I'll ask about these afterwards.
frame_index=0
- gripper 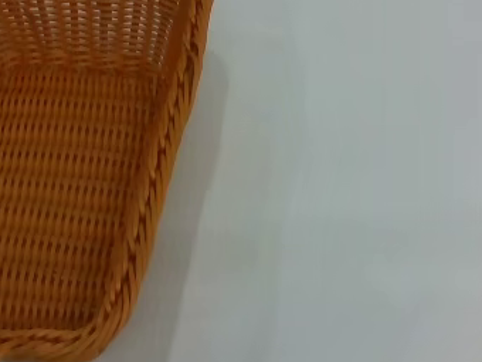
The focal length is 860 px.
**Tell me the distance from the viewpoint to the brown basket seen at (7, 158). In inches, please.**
23.1 inches.

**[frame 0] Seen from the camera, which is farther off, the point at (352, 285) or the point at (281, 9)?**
The point at (281, 9).

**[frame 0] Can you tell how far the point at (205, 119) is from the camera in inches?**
23.7 inches.

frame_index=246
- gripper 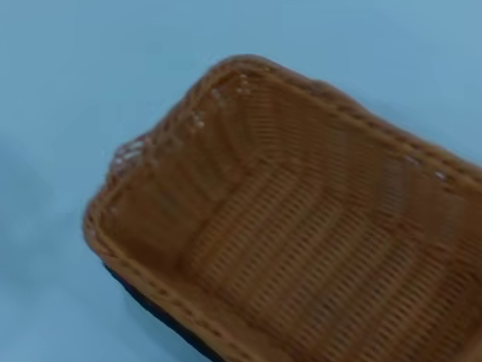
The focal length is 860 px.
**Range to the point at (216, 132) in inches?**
27.4 inches.

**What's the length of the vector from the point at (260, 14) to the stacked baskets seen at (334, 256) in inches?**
12.0 inches.

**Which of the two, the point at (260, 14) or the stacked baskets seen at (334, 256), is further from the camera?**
The point at (260, 14).

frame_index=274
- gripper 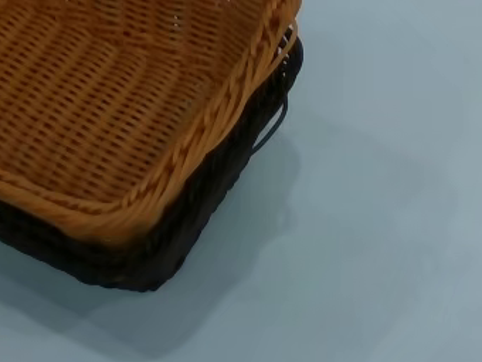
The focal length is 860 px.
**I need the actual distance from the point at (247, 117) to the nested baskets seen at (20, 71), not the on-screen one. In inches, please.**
7.2 inches.

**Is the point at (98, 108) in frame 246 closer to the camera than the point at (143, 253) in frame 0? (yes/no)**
No.

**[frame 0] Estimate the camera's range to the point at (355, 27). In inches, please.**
25.5 inches.

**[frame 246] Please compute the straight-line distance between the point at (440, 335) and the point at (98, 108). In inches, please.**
15.9 inches.

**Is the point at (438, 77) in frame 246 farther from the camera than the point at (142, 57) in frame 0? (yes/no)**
Yes.

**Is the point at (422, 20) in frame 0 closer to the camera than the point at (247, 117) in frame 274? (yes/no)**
No.

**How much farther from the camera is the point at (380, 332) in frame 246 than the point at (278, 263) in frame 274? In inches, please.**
3.9 inches.

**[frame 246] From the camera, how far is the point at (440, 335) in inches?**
24.8 inches.

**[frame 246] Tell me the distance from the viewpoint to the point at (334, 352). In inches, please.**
25.1 inches.

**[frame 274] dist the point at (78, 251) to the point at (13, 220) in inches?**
1.6 inches.

